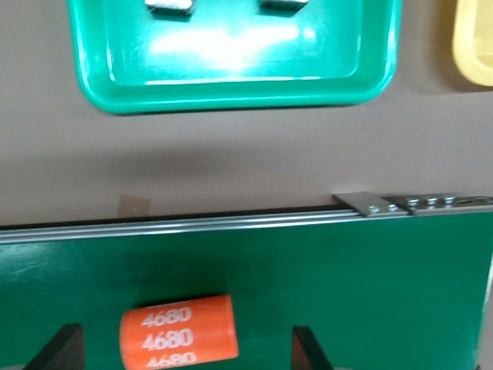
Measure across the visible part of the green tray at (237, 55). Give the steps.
Real size ~ 25.0 cm
Opposite edges: (74, 49), (396, 49)
Apparent size = 396 - 74 = 322 px
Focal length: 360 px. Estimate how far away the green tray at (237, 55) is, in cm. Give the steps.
Depth = focal length * real size / apparent size = 360 * 25.0 / 322 = 28.0 cm
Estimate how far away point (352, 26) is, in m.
0.293
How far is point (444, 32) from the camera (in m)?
0.296
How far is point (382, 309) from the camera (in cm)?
29.0
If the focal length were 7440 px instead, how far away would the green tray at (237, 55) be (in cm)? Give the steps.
Depth = focal length * real size / apparent size = 7440 * 25.0 / 322 = 577.6 cm
